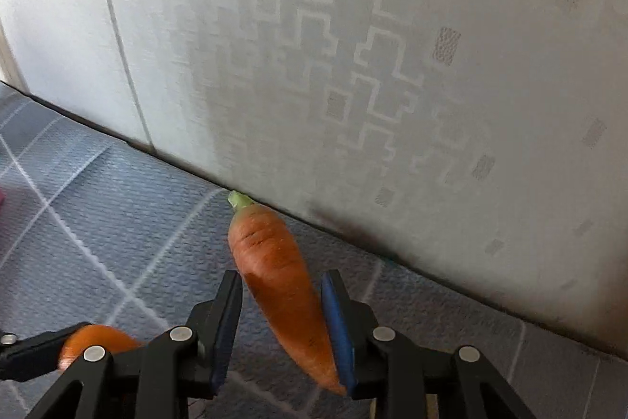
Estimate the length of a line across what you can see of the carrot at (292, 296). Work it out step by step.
Real size: about 2.2 cm
Edge pixels: (262, 312), (313, 286)
Size in the image = sqrt((313 - 262)^2 + (312 - 286)^2) = 57 px
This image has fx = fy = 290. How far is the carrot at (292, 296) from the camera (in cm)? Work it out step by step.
Distance from the camera = focal length * real size / size in the image = 290 * 2.2 / 57 = 11.2 cm
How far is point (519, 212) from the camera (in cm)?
9.9
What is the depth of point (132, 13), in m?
0.121
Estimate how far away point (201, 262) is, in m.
0.145
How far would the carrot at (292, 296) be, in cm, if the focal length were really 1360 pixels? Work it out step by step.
Distance from the camera = focal length * real size / size in the image = 1360 * 2.2 / 57 = 52.5 cm
